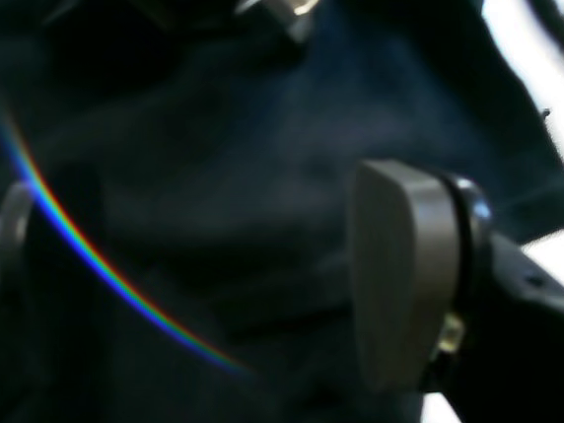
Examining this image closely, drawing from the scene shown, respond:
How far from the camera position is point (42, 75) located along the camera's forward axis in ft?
0.576

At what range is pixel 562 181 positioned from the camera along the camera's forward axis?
17.9 centimetres

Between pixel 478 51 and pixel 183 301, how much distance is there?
13.4 cm

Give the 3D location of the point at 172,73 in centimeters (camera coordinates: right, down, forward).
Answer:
(-3.7, -4.5, 17.6)

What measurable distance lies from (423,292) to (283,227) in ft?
0.251

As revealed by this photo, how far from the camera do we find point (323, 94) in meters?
0.182

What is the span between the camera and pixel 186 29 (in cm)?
17.9

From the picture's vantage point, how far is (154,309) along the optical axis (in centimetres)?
15.1

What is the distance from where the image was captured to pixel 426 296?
81 mm

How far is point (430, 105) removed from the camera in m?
0.185

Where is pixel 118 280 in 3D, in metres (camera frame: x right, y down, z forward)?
(-0.048, 0.020, 0.153)

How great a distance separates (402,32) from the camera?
20.7 cm

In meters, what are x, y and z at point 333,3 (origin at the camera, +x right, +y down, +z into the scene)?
(0.019, -0.079, 0.210)

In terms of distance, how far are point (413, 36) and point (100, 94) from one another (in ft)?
0.381

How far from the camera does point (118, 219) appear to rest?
0.506ft
